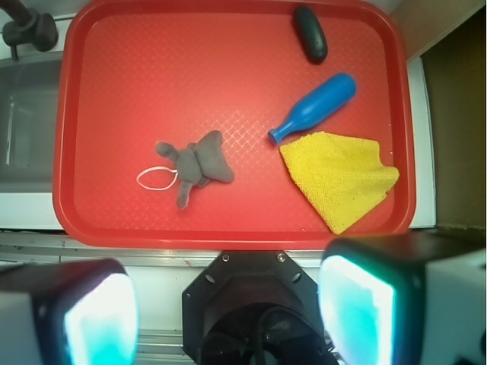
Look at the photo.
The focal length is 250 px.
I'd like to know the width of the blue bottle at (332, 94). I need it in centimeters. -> About 3.3 centimeters.
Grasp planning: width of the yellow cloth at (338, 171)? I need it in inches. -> Something like 4.2 inches.
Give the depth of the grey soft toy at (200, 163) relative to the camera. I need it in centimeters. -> 27.2 centimeters, roughly.
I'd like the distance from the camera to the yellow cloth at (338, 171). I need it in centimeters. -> The depth is 26.3 centimeters.
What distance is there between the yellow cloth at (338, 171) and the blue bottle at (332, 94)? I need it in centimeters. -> Approximately 8.9 centimeters.
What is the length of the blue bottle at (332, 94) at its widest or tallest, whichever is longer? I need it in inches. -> Looks like 4.7 inches.
